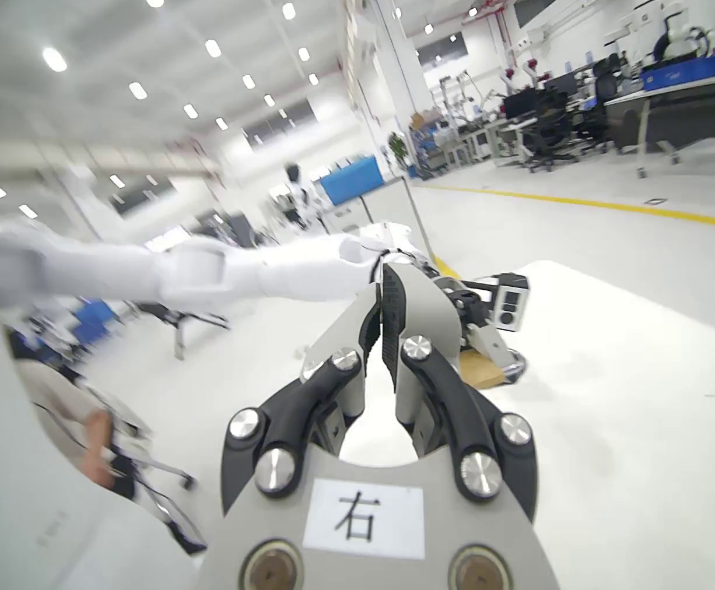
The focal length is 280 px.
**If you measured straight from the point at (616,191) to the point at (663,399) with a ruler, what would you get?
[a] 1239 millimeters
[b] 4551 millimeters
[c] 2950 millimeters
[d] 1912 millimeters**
c

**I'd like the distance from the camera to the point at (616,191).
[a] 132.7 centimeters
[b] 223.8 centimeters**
b

